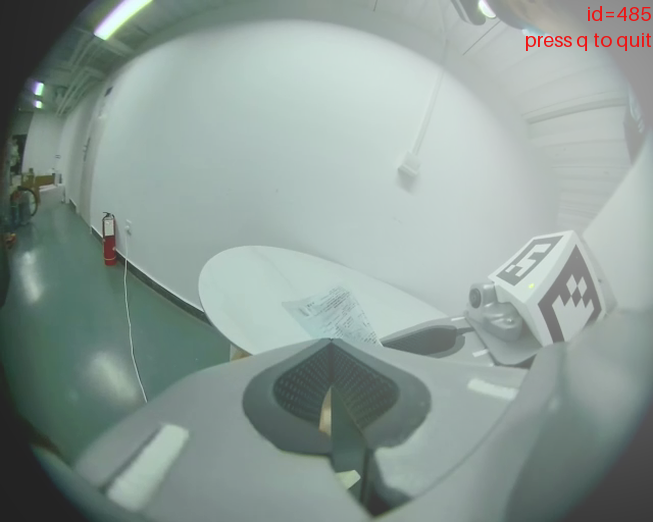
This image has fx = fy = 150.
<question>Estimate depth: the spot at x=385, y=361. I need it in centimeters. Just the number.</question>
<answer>7.2</answer>
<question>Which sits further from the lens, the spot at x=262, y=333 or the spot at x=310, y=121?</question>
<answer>spot at x=310, y=121</answer>
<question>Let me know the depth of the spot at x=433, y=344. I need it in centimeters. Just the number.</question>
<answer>12.6</answer>
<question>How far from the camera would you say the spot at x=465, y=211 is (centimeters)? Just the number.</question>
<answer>65.7</answer>
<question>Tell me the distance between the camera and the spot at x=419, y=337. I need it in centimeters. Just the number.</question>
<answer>13.4</answer>
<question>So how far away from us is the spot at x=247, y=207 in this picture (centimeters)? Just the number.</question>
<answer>65.4</answer>
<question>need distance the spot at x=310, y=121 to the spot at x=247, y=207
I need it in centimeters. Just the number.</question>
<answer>49.0</answer>
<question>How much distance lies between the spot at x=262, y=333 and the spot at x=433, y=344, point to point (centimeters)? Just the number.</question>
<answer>22.1</answer>
